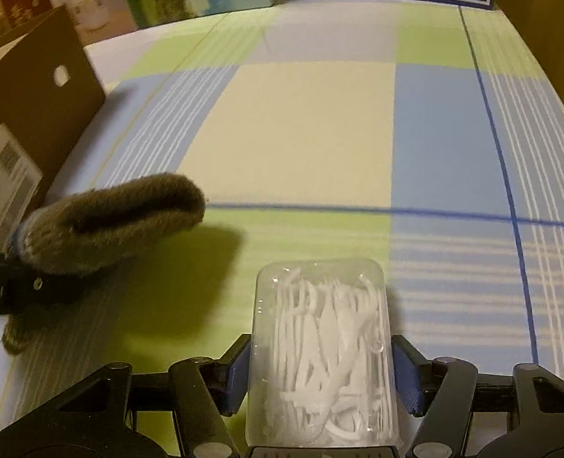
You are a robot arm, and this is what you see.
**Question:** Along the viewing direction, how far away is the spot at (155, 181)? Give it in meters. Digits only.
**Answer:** 0.162

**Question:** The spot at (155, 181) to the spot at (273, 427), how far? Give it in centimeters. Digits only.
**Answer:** 11.4

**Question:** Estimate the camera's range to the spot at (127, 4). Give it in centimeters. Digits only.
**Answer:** 42.4

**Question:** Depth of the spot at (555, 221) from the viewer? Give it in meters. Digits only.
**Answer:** 0.181

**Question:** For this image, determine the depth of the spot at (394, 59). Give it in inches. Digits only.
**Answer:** 11.9

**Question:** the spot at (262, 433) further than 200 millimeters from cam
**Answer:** No

